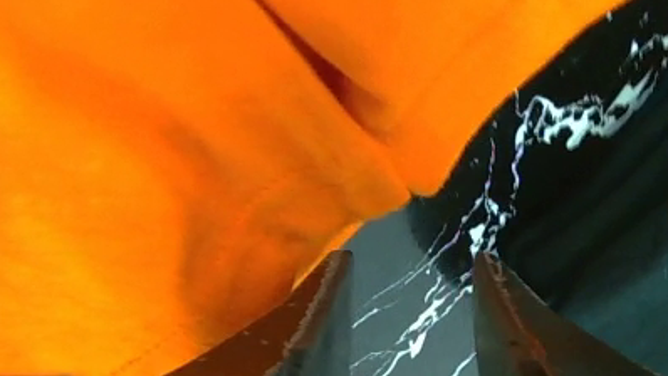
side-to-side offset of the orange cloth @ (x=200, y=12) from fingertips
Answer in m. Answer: 0.036 to the left
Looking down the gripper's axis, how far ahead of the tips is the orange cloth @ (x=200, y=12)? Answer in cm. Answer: 1.3
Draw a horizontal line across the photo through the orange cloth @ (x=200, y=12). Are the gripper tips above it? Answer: no
